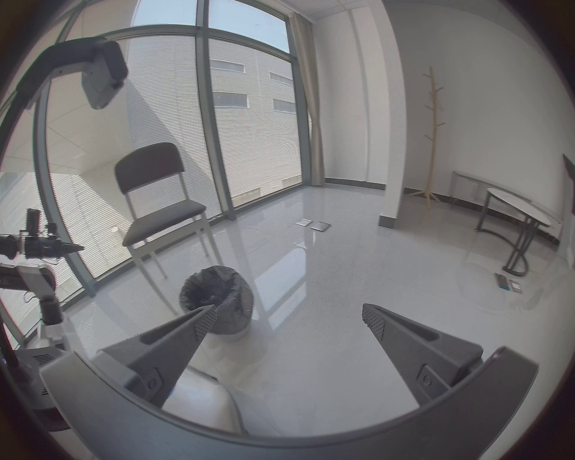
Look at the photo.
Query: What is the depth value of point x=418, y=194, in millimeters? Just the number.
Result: 1621
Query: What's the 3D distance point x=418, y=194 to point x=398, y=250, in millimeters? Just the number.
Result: 1379
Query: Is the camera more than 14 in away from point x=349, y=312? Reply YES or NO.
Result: YES
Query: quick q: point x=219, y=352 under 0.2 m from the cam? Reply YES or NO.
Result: NO
